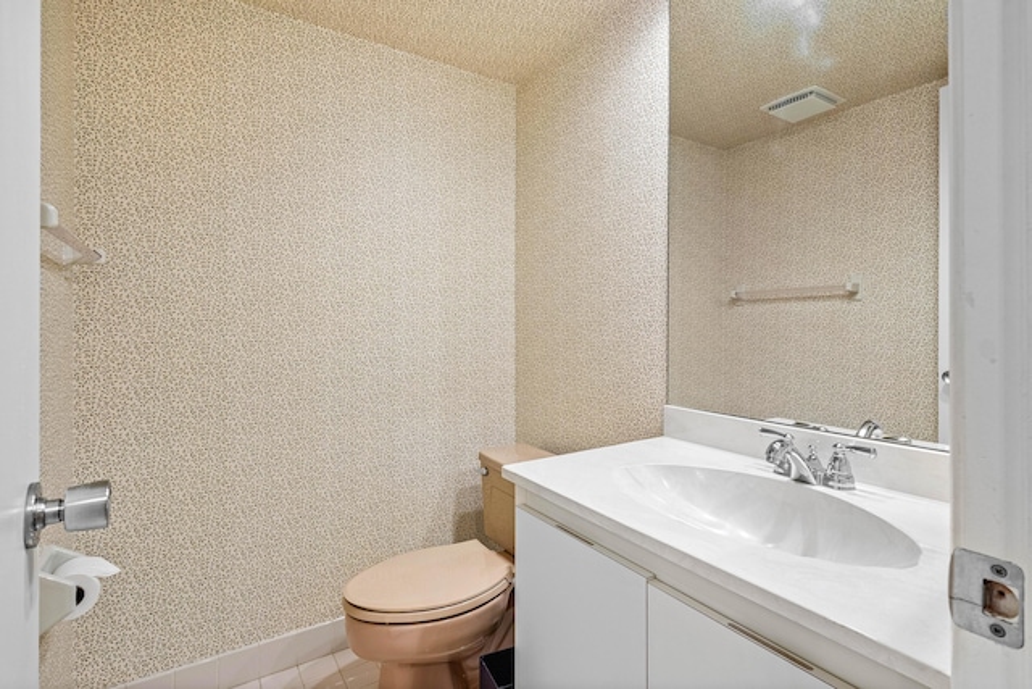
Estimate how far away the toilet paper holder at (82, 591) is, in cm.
66.9
